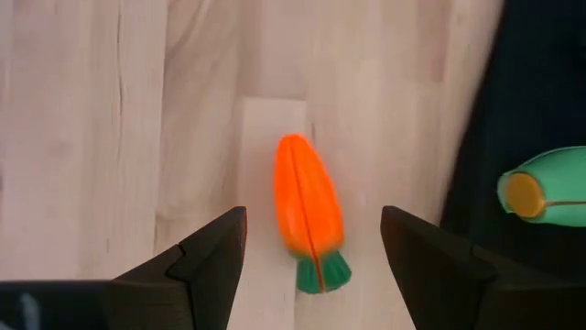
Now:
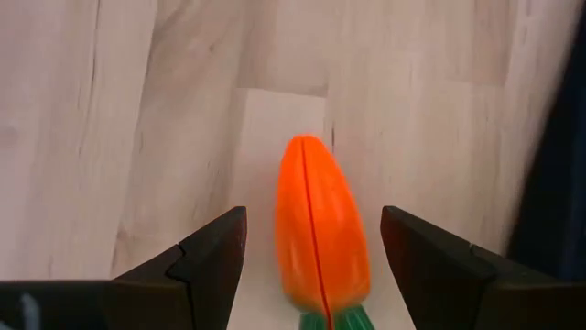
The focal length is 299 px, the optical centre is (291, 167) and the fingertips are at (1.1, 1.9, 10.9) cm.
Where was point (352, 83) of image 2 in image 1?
[325, 88]
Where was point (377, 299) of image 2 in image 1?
[351, 248]
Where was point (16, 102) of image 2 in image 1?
[60, 121]
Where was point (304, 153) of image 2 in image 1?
[293, 150]
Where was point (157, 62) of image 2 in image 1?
[172, 80]
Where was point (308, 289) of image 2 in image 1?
[301, 243]
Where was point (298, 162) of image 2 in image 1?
[288, 156]
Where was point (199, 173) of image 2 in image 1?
[213, 167]
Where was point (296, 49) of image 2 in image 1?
[280, 62]
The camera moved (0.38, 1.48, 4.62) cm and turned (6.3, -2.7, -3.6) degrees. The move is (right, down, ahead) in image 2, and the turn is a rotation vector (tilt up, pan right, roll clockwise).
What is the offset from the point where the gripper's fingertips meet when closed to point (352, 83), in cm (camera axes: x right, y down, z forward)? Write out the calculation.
Same point in image 1: (325, 88)
Lens distortion: small
Without the rotation = (325, 88) rotated by (-6.3, 2.7, 3.6) degrees = (342, 125)
Shift in y = 125 - 83 = 42 px
Pixels from centre = 125 - 167 = -42 px
Depth = (focal length * move down - pixels from centre * move ahead) / shift = (299 * 1.48 - (-42) * 4.62) / 42 = (442.52 - (-194.04)) / 42 = 636.56 / 42 = 15.2 cm
Right of the camera = (x - centre x) * depth / focal length = (352 - 291) * 15.2 / 299 = 3.1 cm
Down from the camera = (y - centre y) * depth / focal length = (83 - 167) * 15.2 / 299 = -4.3 cm
Offset = (right, down, depth) - fingertips = (3.1, -4.3, 15.2) - (1.1, 1.9, 10.9) = (2.0, -6.2, 4.3) cm
Between the fingers? no
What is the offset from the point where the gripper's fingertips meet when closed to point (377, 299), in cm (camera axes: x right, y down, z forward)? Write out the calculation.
Same point in image 1: (351, 248)
Lens distortion: small
Without the rotation = (351, 248) rotated by (-6.3, 2.7, 3.6) degrees = (362, 290)
Shift in x = 362 - 377 = -15 px
Pixels from centre = 362 - 291 = 71 px
Depth = (focal length * move right - pixels from centre * move ahead) / shift = (299 * 0.38 - 71 * 4.62) / (-15) = (113.62 - 328.02) / (-15) = -214.4 / (-15) = 14.3 cm
Right of the camera = (x - centre x) * depth / focal length = (377 - 291) * 14.3 / 299 = 4.1 cm
Down from the camera = (y - centre y) * depth / focal length = (299 - 167) * 14.3 / 299 = 6.3 cm
Offset = (right, down, depth) - fingertips = (4.1, 6.3, 14.3) - (1.1, 1.9, 10.9) = (3.0, 4.4, 3.4) cm
Between the fingers? no
